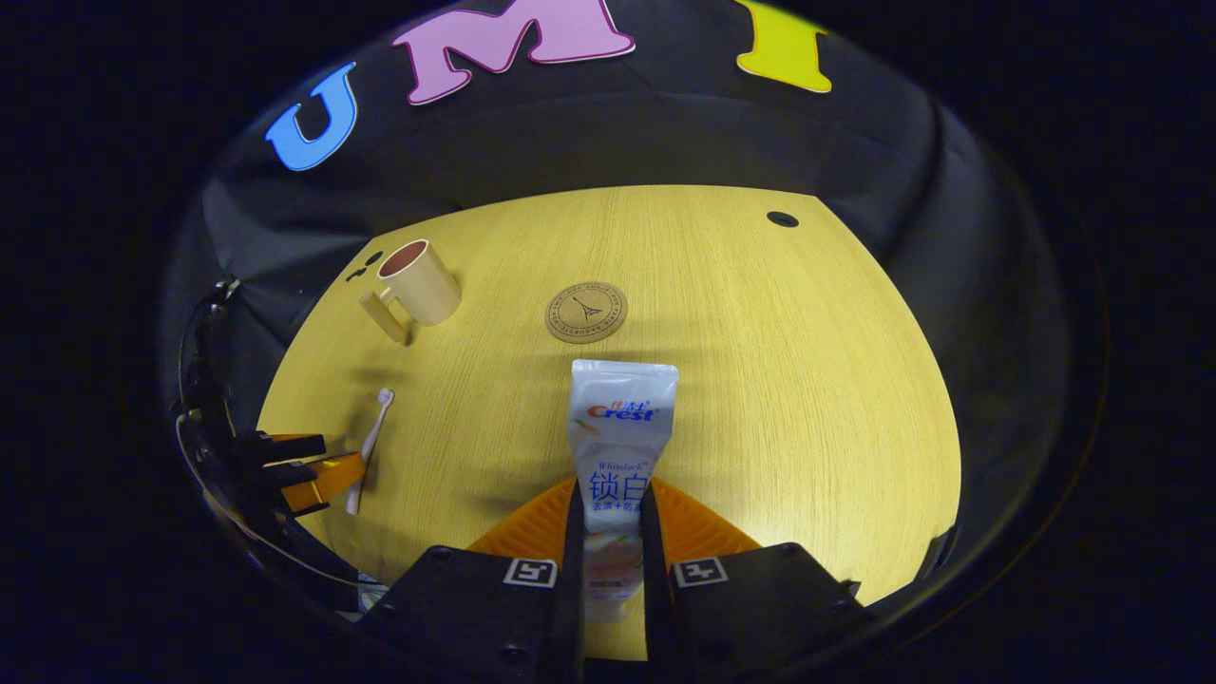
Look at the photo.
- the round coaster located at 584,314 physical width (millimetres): 87
